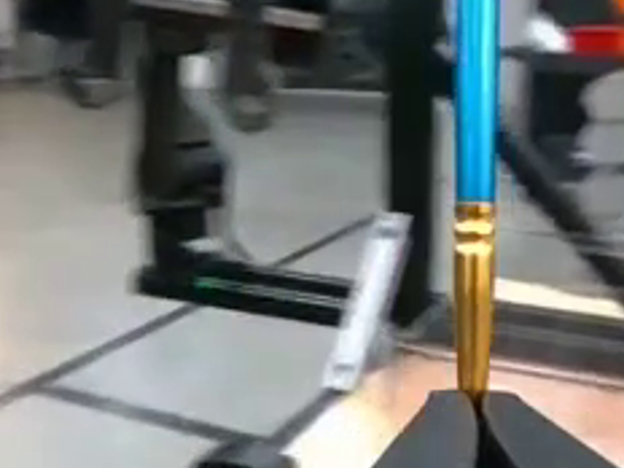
Q1. Can you tell how much farther the camera is from point (248, 340) than from point (106, 396)?
A1. roughly 0.43 m

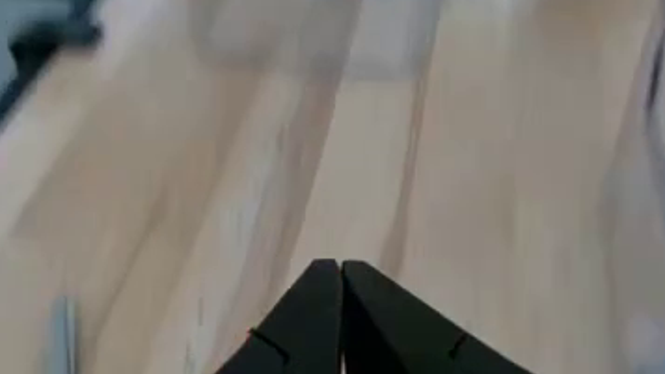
Q2. Can you tell how much farther the camera is from point (263, 146) than from point (399, 242)?
A2. roughly 0.04 m

